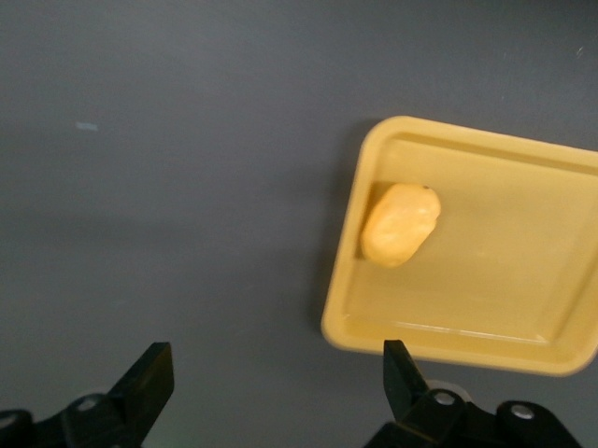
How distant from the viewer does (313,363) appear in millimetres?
461

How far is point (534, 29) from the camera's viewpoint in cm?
32.8

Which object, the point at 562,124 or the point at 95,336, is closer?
the point at 562,124

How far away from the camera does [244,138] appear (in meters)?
0.361

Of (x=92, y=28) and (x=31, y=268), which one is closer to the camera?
(x=92, y=28)

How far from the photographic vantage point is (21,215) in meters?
0.386

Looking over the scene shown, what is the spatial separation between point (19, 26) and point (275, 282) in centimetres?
34.3

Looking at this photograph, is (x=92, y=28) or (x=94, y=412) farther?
(x=92, y=28)

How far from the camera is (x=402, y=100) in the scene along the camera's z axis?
34.9 cm

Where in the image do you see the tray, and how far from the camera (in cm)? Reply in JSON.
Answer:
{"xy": [495, 299], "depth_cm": 42.2}

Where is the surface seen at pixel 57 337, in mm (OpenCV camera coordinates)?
(-302, 135, 443)

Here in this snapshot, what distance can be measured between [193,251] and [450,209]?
283 mm

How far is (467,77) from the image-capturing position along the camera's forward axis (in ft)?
1.122

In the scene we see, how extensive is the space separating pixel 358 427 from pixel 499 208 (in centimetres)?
34.9

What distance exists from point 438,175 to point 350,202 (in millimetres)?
96

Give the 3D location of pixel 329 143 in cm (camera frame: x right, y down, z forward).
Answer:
(2.7, -8.5, 36.3)

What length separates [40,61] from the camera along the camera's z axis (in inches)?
13.12

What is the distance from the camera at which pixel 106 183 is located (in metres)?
0.375
